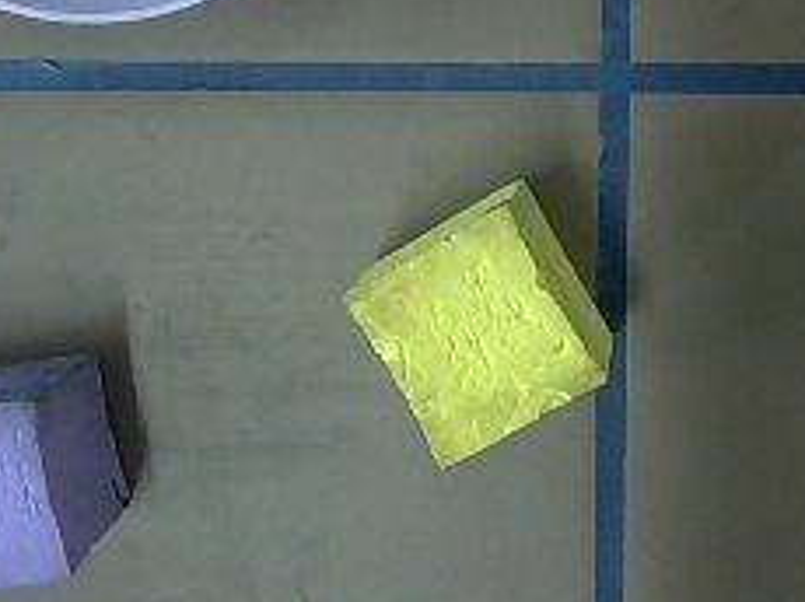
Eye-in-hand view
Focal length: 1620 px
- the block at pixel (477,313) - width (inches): 2.6
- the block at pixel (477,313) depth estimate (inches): 19.2
